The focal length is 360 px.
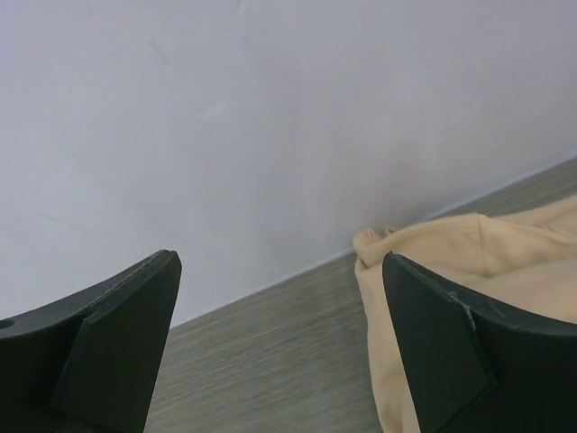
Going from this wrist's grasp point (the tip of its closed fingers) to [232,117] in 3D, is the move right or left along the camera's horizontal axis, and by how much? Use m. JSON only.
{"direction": "left", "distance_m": 0.027}

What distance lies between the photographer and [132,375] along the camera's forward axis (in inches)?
4.12

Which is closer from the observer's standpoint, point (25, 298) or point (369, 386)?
point (369, 386)

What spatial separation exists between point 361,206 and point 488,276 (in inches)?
4.27

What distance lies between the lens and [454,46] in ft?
0.59

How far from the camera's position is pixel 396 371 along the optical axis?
25.5 centimetres

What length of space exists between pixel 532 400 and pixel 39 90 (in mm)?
205

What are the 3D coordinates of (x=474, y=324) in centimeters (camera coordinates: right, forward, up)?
(4.2, 8.0, -2.4)

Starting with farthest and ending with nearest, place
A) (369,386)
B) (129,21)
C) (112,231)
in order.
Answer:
(369,386)
(112,231)
(129,21)

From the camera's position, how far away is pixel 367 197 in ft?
0.87

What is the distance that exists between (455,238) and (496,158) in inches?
2.59

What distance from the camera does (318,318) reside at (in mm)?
307

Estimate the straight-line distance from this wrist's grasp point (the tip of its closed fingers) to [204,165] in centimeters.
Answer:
9.3

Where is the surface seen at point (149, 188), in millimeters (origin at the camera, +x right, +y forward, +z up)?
(-86, 217, 19)

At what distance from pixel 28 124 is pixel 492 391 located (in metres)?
0.21

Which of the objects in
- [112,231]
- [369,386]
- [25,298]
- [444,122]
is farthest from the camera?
[25,298]

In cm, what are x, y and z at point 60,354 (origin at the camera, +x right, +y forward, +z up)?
(-4.7, 7.1, -2.8)

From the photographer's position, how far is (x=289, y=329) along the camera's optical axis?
0.32 m

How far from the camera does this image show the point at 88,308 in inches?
3.37

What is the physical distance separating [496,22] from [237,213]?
186 millimetres

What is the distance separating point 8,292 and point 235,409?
205mm

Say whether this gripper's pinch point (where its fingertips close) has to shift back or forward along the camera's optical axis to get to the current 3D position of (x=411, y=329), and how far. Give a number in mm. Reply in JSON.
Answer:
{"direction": "back", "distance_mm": 33}

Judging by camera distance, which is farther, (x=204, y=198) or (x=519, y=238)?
(x=519, y=238)

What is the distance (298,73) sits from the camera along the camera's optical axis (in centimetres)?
17.6

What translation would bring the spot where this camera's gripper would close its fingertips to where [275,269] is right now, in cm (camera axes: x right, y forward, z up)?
(-0.9, 17.6, -2.8)

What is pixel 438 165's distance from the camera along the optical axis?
254 millimetres
